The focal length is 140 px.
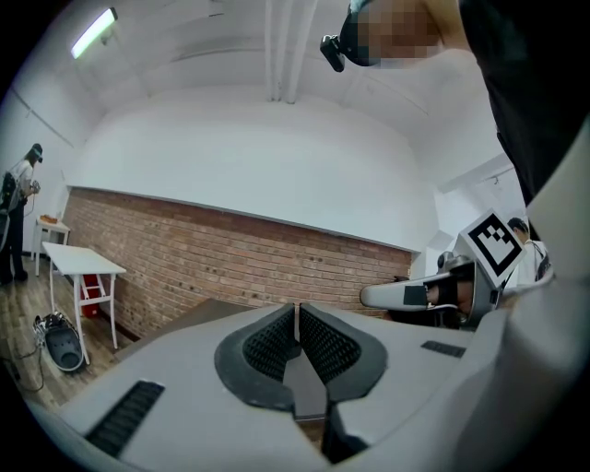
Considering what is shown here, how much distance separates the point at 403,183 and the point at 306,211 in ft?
3.91

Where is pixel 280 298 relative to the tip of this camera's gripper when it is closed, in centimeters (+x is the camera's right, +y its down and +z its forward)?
(-12.2, 42.6, 87.3)

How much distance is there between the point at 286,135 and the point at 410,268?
1843 millimetres

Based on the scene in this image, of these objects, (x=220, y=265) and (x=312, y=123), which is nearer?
(x=220, y=265)

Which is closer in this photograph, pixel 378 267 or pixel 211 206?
pixel 211 206

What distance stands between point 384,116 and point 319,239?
197.0 centimetres

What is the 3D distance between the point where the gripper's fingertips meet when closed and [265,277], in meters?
0.95

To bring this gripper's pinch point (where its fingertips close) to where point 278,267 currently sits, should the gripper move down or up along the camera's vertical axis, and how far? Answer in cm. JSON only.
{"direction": "down", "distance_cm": 19.9}

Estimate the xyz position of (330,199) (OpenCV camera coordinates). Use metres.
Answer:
(0.269, -0.273, 1.049)

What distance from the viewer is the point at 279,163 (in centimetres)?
103.1

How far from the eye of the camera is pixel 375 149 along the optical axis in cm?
127.2

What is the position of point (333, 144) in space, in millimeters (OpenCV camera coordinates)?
(356, -864, 1168)

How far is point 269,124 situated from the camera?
3.583ft

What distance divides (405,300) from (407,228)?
143.0 cm

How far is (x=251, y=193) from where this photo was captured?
0.95m

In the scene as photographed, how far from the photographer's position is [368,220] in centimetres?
107.6

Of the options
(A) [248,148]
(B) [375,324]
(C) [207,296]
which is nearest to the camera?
(B) [375,324]

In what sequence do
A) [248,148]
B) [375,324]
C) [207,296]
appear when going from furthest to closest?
[248,148], [207,296], [375,324]

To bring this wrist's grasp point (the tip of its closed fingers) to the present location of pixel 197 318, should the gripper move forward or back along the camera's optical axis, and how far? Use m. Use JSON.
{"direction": "forward", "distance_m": 0.440}

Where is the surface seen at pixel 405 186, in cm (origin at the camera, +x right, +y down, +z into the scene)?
(119.4, -52.4, 124.7)

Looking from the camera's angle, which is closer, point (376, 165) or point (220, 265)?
point (220, 265)

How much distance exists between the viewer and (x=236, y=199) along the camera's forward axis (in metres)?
0.93

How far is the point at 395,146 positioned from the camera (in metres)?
1.37

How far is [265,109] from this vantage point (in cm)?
112.5

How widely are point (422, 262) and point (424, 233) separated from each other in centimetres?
31.5

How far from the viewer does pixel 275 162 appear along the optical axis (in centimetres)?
102.7

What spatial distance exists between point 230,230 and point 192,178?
521 mm
